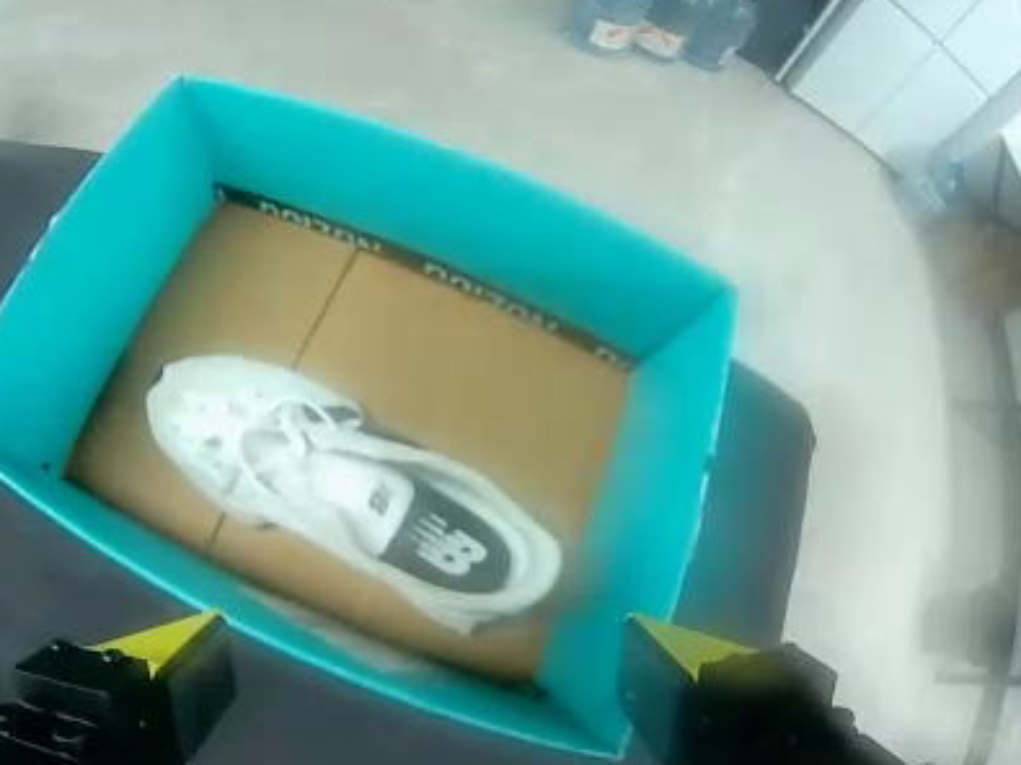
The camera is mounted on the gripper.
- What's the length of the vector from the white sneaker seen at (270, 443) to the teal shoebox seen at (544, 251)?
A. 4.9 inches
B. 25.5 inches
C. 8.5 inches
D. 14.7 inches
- C
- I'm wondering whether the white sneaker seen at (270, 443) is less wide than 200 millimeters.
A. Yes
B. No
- A
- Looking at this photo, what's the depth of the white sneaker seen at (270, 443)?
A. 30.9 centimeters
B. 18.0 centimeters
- A
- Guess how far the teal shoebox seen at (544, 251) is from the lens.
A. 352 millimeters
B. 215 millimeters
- A
